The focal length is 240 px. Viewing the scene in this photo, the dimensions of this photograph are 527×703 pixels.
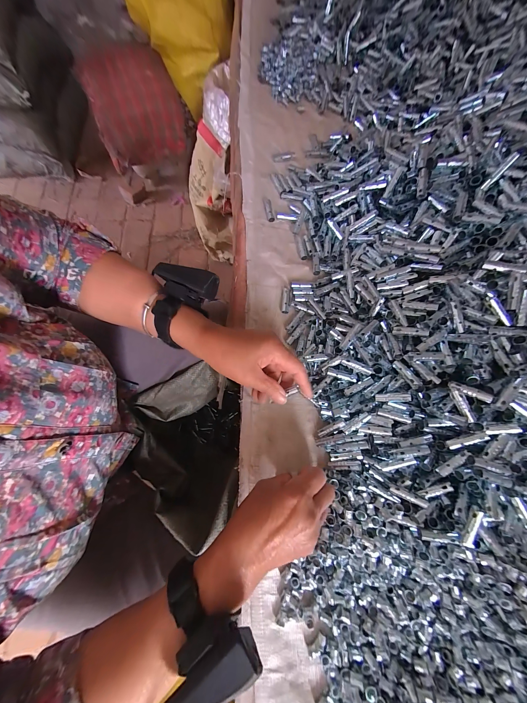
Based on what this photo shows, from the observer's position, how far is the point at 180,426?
615 millimetres

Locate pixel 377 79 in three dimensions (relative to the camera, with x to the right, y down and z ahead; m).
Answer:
(0.217, -0.521, 0.480)

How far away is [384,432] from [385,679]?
250 mm

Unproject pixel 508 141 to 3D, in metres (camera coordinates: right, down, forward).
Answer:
(0.307, -0.263, 0.316)

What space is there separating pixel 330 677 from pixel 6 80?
1348 millimetres

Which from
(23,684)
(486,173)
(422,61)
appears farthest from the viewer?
(422,61)

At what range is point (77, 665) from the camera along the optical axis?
0.179m

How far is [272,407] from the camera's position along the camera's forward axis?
329mm

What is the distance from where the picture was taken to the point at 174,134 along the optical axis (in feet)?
2.345

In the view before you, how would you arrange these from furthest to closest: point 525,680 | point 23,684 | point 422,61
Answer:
point 422,61, point 525,680, point 23,684

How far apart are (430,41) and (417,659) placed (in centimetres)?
94.4

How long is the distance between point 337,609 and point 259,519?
16.3 cm

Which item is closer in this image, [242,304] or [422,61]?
[242,304]

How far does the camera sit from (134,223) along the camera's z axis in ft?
2.942

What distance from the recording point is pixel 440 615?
0.258 meters

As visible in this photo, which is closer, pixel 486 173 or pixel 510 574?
pixel 510 574

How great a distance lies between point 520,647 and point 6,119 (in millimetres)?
1462

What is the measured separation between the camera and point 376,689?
0.775 feet

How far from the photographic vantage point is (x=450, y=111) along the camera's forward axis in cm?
39.2

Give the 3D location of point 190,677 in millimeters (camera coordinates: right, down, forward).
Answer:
(-54, 238, 164)

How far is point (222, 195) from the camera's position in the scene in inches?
25.00

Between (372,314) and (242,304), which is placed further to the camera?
(242,304)

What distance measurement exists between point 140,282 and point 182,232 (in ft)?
2.526
